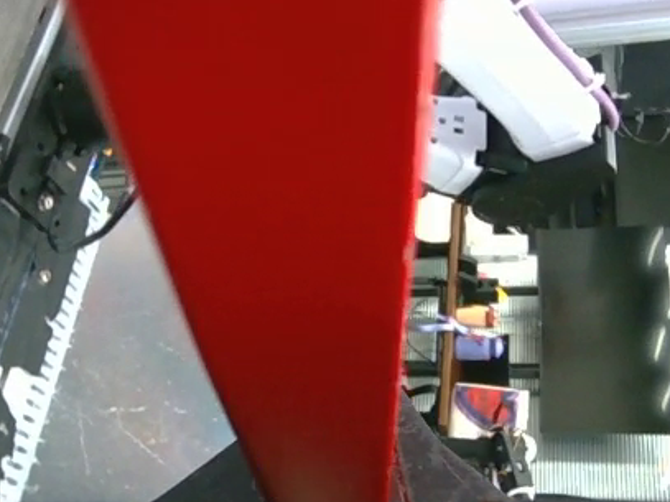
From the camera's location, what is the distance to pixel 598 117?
0.490m

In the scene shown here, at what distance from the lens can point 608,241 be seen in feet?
13.416

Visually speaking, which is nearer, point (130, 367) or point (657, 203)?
point (130, 367)

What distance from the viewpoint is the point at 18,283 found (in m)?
0.510

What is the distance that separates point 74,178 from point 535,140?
1.167 feet

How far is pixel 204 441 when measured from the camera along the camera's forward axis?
2.538 ft

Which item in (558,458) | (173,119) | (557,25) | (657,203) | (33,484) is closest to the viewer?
(173,119)

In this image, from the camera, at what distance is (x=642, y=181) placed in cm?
429.5

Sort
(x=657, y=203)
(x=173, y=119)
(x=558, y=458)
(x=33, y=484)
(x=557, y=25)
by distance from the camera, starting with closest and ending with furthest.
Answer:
(x=173, y=119) → (x=33, y=484) → (x=557, y=25) → (x=558, y=458) → (x=657, y=203)

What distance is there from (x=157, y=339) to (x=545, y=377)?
3.454 meters

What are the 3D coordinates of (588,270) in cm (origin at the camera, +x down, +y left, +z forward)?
(11.6, -145.3, 403.9)

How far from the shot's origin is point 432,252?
3506 mm

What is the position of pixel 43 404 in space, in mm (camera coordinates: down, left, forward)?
(114, 217, 526)

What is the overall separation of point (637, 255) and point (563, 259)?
41.0 centimetres

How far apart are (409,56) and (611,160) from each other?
48.9 centimetres

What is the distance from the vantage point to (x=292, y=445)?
0.242 feet

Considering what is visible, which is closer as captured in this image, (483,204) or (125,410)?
(483,204)

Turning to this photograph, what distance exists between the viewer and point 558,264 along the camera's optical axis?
4.090 metres

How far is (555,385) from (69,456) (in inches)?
140.86

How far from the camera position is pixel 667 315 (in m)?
3.837

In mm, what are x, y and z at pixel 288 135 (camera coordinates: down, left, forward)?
(-8, 3, 48)

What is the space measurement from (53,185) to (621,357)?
3.741m

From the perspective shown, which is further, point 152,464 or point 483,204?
point 152,464
